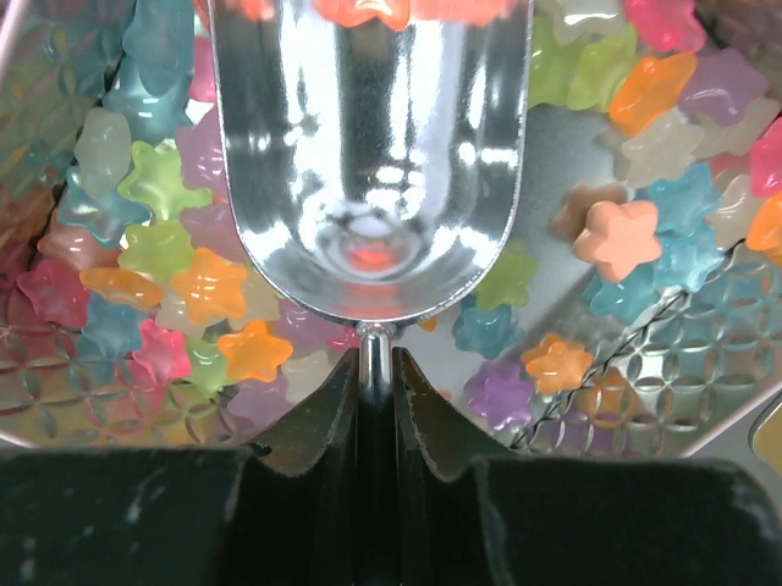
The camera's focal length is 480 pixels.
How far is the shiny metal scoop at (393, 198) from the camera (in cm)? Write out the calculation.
Real size ~ 6.4 cm
Endpoints: (230, 198), (518, 198)
Size in pixels = 518 - 230 = 288 px
Depth = focal length * real size / size in pixels = 480 * 6.4 / 288 = 10.7 cm
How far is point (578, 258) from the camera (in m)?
0.147
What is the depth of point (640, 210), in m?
0.138
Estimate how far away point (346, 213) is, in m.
0.109
